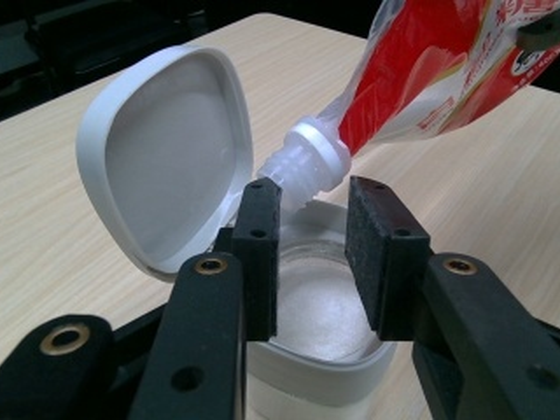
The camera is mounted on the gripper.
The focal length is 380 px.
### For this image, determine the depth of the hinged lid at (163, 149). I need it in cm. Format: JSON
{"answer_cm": 13.5}

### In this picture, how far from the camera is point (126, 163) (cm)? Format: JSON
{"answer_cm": 11.9}

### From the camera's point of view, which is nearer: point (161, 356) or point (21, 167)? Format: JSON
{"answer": "point (161, 356)"}

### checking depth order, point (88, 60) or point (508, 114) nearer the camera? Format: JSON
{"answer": "point (508, 114)"}

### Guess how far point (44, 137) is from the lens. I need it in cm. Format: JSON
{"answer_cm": 42.0}

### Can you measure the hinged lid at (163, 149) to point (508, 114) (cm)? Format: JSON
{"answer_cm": 39.6}

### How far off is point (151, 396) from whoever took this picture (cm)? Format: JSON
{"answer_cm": 4.8}

